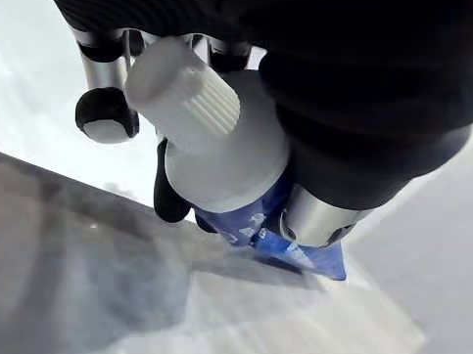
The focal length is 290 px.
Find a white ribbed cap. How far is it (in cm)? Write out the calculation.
Position in the image: (173, 88)
Edges: (138, 57), (227, 136)
Apparent size = √((227 - 138)² + (136 - 57)²) = 119 px
Actual size ≈ 3.1 cm
Depth = focal length × actual size / apparent size = 290 × 3.1 / 119 = 7.6 cm
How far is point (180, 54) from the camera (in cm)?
7.2
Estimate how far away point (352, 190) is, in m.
0.07
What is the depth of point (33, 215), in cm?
9.1
